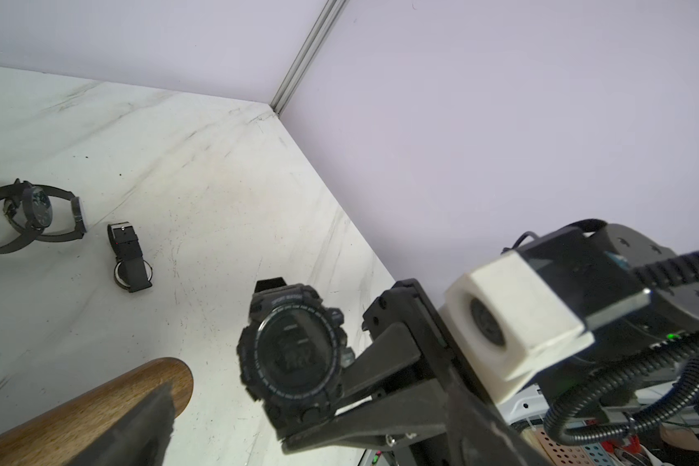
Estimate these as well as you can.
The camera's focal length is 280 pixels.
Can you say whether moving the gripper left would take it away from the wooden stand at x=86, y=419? No.
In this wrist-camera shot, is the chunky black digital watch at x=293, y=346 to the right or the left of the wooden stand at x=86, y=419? right
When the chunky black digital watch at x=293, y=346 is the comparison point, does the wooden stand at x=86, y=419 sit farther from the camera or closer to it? farther
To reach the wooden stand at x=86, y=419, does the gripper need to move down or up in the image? down
